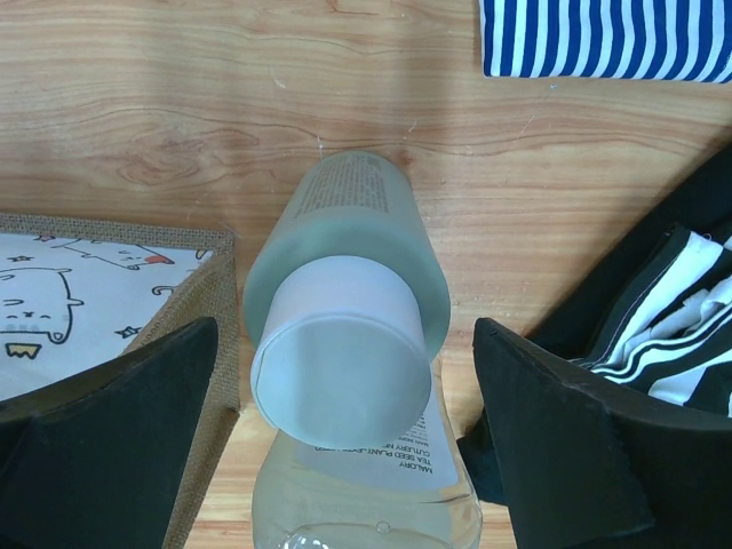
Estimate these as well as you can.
Please identify which of the blue-striped cloth at [596, 39] and the white cap at [341, 376] is nearest the camera.
Answer: the white cap
Can you estimate how wide the white cap at [341, 376] actually is, in cm?
Answer: ~4.2 centimeters
